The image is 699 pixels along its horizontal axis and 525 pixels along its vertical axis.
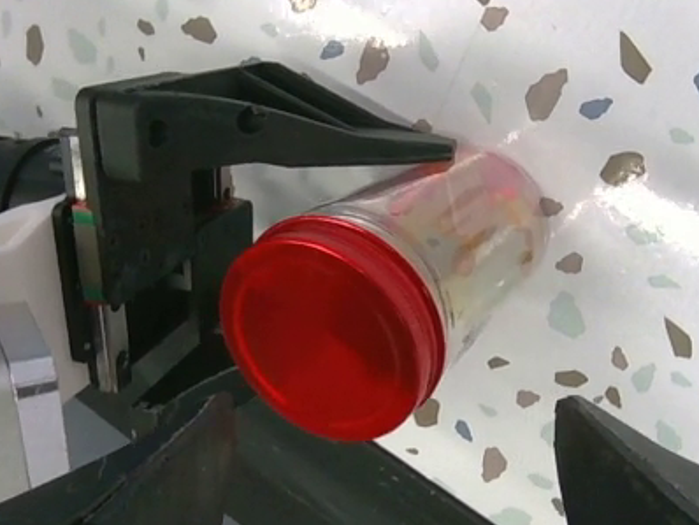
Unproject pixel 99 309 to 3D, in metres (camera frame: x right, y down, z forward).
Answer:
(-0.074, 0.014, 0.210)

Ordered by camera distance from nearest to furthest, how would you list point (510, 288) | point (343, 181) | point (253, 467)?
point (510, 288), point (343, 181), point (253, 467)

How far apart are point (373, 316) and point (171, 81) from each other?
0.107m

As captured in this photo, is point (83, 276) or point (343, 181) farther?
point (343, 181)

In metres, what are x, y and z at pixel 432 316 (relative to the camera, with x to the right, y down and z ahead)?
(0.021, 0.014, 0.175)

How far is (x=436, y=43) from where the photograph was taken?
27.2cm

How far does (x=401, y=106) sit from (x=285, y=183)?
7.0 cm

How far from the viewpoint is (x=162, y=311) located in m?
0.242

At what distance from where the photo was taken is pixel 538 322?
28.6 centimetres

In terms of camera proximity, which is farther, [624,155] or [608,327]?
[608,327]

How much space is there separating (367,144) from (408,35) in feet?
0.219

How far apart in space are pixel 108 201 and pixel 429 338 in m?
0.096

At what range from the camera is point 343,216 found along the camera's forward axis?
18.2 cm

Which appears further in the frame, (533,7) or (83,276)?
(533,7)

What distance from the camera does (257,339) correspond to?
0.625 ft

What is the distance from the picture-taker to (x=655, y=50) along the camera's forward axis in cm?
23.4

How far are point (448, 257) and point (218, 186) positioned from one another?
0.339 ft

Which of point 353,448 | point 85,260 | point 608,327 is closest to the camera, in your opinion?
point 85,260

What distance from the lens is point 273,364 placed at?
191mm

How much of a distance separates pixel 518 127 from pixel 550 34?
0.035 m

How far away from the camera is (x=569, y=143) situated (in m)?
0.258

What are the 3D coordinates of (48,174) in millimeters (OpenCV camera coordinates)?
(-96, -28, 231)

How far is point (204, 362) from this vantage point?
23.9 centimetres
